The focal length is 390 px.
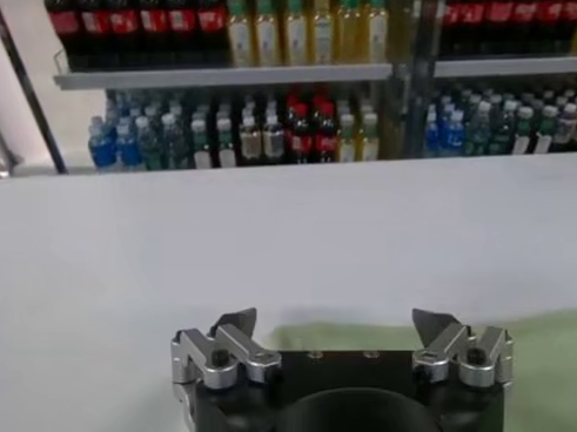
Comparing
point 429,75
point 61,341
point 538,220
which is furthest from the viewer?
point 429,75

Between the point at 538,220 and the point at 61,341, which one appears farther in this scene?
the point at 538,220

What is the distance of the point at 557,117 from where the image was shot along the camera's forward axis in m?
1.124

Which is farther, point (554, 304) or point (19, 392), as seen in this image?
point (554, 304)

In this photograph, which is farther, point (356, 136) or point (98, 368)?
point (356, 136)

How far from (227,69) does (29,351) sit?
90.4 centimetres

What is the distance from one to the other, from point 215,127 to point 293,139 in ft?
0.753

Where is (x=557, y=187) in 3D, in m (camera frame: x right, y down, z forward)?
(0.270, -0.029, 0.368)

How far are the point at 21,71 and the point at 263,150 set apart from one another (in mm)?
614

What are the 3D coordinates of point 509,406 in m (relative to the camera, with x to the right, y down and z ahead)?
(0.119, 0.103, 0.198)

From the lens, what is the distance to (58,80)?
1.039m

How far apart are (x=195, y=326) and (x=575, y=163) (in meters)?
0.425

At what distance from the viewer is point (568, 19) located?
99.2 centimetres

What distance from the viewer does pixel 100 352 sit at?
0.242 m

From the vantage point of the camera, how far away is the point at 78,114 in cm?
161.1

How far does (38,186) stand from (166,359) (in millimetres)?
271

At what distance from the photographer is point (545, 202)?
1.145ft

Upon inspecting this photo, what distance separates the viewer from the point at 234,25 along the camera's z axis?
97.9 cm

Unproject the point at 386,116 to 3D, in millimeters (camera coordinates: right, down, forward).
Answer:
(285, -288, 1107)

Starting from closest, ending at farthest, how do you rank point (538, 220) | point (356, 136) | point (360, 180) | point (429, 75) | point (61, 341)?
point (61, 341) < point (538, 220) < point (360, 180) < point (429, 75) < point (356, 136)

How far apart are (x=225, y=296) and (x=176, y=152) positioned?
3.152 ft

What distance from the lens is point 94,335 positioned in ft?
0.829

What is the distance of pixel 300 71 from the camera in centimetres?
101.9
